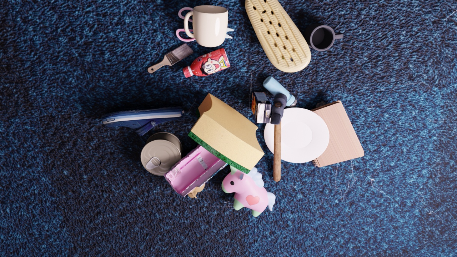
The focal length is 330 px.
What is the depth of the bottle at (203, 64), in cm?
97.4
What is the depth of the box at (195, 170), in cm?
101.5
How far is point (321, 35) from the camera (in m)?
0.915
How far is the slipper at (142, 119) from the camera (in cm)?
100.7
